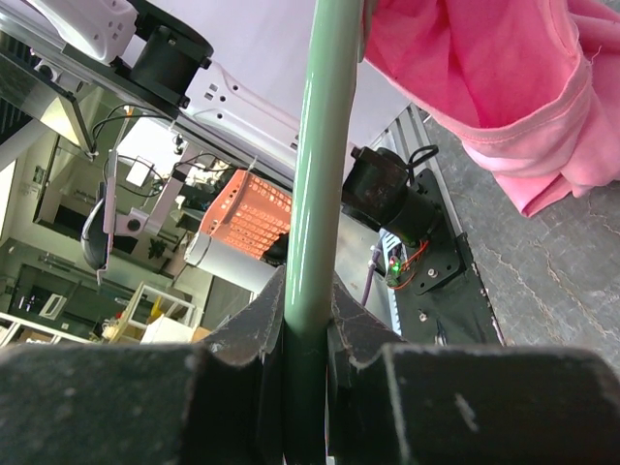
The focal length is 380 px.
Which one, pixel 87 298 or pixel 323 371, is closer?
pixel 323 371

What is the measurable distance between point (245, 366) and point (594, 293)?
34.5 centimetres

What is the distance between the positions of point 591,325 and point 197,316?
4.404 meters

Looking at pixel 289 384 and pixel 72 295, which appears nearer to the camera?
pixel 289 384

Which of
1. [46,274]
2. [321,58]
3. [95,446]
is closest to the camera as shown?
[95,446]

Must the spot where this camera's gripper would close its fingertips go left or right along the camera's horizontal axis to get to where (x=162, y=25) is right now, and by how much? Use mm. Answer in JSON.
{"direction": "left", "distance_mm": 150}

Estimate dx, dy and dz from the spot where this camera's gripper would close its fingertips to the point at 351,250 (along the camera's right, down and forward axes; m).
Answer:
(0.073, 0.012, 0.502)

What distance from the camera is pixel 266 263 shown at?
2.751ft

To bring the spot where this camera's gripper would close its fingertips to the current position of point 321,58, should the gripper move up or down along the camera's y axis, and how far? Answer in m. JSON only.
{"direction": "up", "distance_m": 0.056}

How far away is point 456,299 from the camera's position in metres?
0.409

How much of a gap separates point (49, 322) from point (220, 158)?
507.7cm

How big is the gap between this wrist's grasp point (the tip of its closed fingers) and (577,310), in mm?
269

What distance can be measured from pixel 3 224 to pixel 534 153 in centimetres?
591.2

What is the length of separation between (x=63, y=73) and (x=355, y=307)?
0.776 m

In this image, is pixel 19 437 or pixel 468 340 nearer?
pixel 19 437

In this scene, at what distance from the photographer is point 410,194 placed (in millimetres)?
461

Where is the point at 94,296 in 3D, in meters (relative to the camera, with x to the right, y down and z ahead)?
(-2.863, 0.840, 4.987)

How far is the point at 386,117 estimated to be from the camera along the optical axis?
0.739 meters

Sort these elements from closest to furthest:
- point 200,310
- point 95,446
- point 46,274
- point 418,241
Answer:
point 95,446, point 418,241, point 200,310, point 46,274

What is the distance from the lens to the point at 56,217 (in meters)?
4.932

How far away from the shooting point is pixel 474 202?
1.492ft

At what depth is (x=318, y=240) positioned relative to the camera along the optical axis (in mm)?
84

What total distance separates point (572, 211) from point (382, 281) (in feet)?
0.831

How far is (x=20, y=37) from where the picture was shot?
62.2cm

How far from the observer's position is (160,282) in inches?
208.08

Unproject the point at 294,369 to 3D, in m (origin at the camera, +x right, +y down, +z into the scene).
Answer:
(-0.003, 0.031, 0.086)

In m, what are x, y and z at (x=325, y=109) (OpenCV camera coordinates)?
(0.003, -0.027, 0.084)
